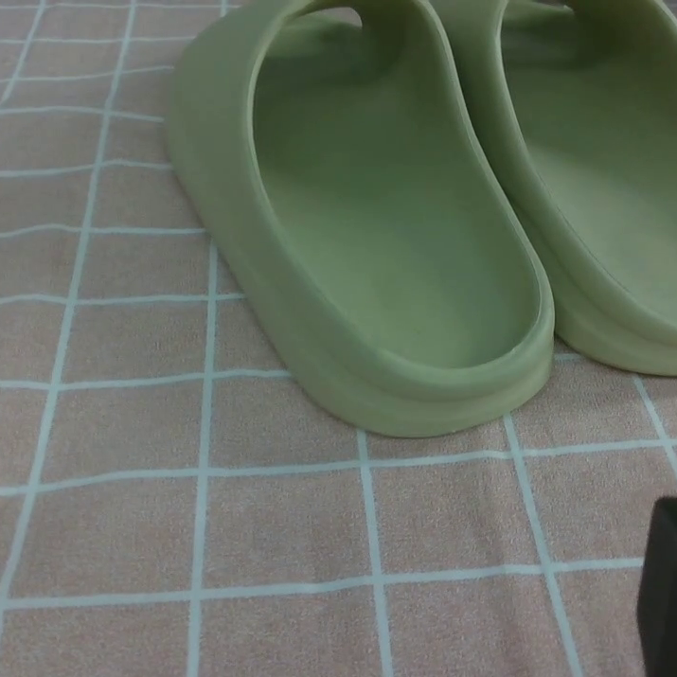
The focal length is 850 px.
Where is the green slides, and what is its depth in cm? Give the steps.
Position in the image: (382, 218)
Edges: (229, 268), (488, 163)
Span in pixels = √((488 − 229)² + (268 − 163)²) = 279 px
Real span ≈ 10.0 cm
Depth = focal length × real span / span in pixels = 850 × 10.0 / 279 = 30.5 cm
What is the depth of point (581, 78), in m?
0.402
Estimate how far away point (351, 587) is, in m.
0.233
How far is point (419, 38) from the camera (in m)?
0.334
